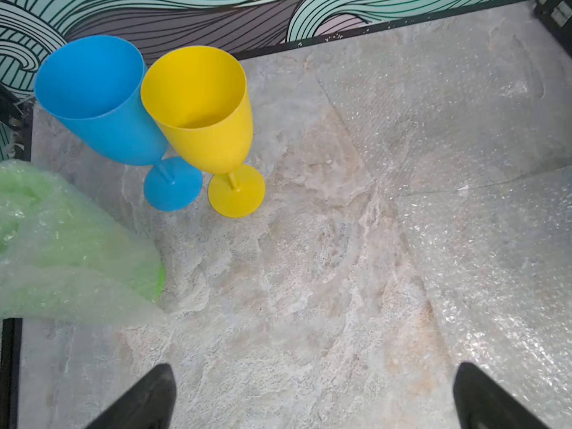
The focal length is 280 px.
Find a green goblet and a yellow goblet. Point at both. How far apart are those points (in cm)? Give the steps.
Green goblet: at (25, 239), depth ≈ 16.0 cm
Yellow goblet: at (200, 100), depth ≈ 27.6 cm
Gap across the image ≈ 12.9 cm
Depth gap = 27.6 - 16.0 = 11.6 cm
Straight-line distance = √(gap across the image² + depth gap²) = √(12.9² + 11.6²) = 17.3 cm
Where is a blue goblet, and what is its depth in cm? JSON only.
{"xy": [99, 100], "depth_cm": 26.8}
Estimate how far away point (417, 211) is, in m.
0.38
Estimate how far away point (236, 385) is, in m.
0.30
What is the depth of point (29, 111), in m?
0.43
